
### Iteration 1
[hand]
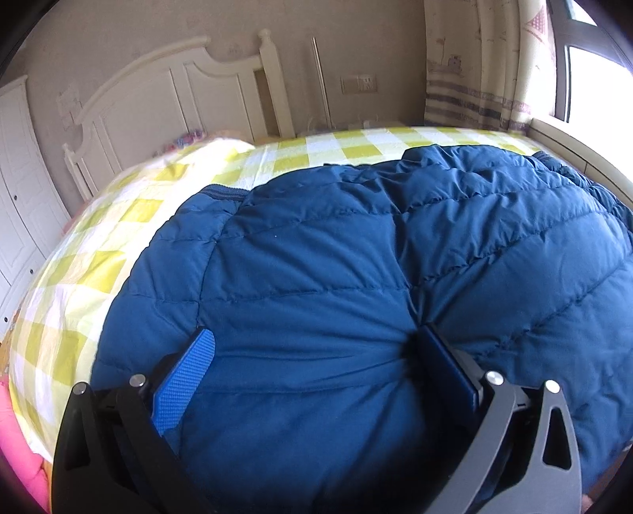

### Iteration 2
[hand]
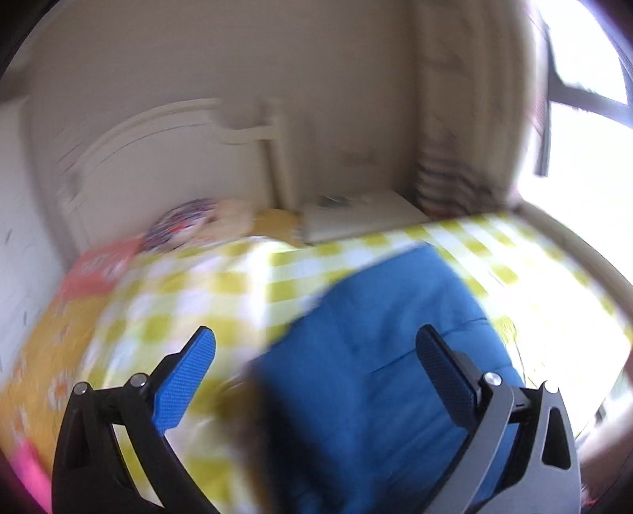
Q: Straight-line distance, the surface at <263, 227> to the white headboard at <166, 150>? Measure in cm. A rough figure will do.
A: 68 centimetres
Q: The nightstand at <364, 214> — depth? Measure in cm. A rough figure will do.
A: 107 centimetres
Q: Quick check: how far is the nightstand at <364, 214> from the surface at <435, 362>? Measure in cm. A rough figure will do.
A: 103 centimetres
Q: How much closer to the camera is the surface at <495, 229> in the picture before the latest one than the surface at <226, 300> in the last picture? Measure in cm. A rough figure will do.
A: 29 centimetres
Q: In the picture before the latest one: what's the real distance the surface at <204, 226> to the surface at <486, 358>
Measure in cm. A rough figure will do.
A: 19 centimetres
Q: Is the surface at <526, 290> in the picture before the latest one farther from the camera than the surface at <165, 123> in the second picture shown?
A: No
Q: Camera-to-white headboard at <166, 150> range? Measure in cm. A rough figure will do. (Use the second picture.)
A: 100 centimetres
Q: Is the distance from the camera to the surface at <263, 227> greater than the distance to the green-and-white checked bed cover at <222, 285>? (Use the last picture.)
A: Yes
